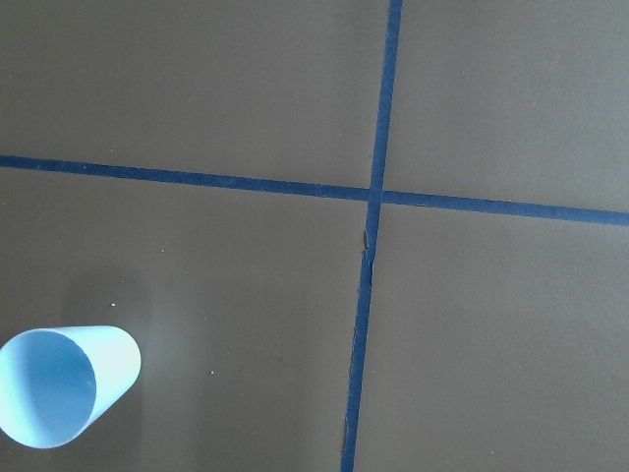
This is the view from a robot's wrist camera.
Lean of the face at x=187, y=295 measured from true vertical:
90°
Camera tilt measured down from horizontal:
85°
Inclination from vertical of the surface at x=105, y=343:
7°
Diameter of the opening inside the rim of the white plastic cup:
7 cm
